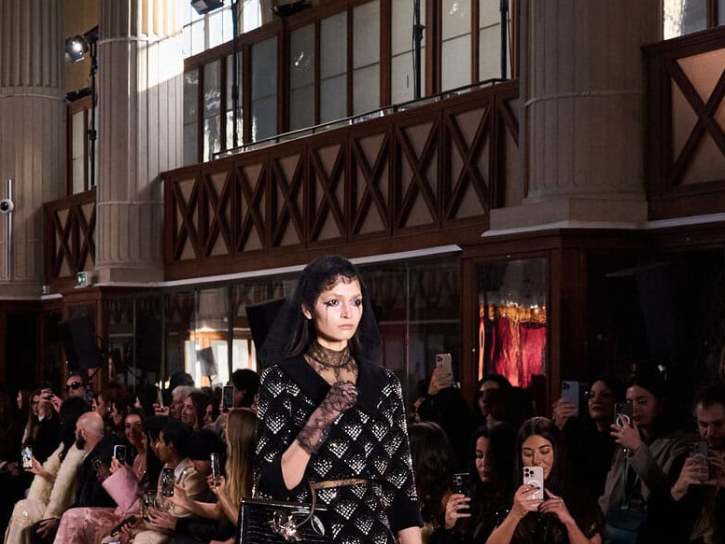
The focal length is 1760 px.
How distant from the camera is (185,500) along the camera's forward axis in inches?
345

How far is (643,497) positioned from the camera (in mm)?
7326

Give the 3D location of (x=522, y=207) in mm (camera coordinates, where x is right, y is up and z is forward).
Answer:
(945, 377, 10343)

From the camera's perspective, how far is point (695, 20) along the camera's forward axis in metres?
12.7

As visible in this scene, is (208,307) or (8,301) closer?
(208,307)

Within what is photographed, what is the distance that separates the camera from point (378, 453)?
14.6 ft

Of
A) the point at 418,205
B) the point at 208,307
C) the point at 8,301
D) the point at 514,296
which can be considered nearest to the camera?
the point at 514,296

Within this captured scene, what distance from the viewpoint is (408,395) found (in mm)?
13450

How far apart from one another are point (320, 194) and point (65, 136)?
6.23 meters

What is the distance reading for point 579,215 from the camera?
33.1 ft

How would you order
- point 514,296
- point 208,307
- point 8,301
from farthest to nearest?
1. point 8,301
2. point 208,307
3. point 514,296

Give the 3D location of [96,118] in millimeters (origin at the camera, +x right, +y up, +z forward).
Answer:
(-2697, 1546, 18171)

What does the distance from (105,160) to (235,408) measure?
10.0 meters

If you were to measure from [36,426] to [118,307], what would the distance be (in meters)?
4.89

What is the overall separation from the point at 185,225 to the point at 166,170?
677 millimetres

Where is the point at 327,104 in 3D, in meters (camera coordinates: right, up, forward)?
(-0.34, 1.69, 18.00)

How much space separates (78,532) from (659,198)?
12.8 feet

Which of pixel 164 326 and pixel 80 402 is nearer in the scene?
pixel 80 402

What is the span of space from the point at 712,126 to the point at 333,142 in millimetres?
5274

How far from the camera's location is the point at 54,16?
65.5 feet

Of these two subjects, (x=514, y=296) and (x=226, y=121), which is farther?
(x=226, y=121)

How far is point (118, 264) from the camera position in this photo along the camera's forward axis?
17.4 m

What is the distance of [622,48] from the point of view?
33.5 ft
